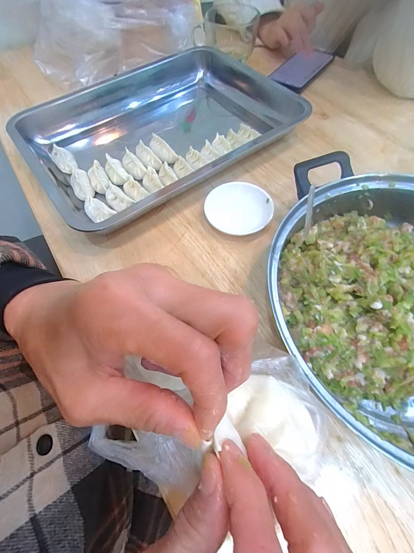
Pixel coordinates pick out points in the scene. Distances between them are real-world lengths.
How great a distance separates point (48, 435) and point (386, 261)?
33.4 centimetres

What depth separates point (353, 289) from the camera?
0.218 m

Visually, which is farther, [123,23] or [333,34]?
[333,34]

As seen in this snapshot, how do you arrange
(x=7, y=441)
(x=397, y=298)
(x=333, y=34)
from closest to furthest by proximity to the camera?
(x=7, y=441), (x=397, y=298), (x=333, y=34)

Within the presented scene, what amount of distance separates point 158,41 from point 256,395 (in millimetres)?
608

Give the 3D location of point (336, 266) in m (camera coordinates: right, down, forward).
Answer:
(0.120, -0.009, 0.229)

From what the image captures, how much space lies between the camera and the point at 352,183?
0.882 feet

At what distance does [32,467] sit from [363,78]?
0.777 metres

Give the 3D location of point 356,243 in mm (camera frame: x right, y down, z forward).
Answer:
(147, -32, 244)

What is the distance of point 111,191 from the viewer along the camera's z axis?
0.333m

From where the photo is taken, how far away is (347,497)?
0.649 feet

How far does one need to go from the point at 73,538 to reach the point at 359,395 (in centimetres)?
25.7

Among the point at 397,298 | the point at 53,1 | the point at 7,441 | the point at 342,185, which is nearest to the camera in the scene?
the point at 7,441

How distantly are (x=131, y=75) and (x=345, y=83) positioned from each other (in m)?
0.416

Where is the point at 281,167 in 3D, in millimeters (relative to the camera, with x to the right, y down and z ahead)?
(113, -165, 374)

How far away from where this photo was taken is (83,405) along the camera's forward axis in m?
0.110

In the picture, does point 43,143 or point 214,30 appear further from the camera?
point 214,30

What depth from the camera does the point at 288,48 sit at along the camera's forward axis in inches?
19.97

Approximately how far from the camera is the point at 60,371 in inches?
4.57

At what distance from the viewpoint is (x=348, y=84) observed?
0.492 metres

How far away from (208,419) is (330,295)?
167 mm

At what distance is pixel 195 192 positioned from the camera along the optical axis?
359 mm
